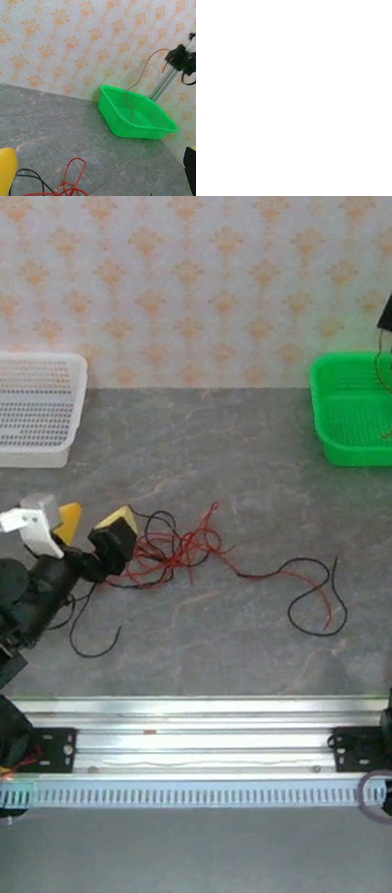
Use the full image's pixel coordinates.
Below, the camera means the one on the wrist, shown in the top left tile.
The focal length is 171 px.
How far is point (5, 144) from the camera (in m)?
0.406
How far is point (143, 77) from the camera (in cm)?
85.6
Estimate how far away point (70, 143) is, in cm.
51.5
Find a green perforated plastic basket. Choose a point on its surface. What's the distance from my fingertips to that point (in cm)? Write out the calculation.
Where the fingertips would meet: at (99, 155), depth ~ 9.4 cm
Green perforated plastic basket: at (134, 128), depth ~ 60.5 cm
Ahead = object depth - fingertip depth = 60.5 - 9.4 = 51.1 cm
Right of the fingertips ~ 13.0 cm
Down from the fingertips ~ 9.4 cm
Distance = sqrt(ahead**2 + right**2 + down**2) = sqrt(51.1**2 + 13.0**2 + 9.4**2) = 53.6 cm
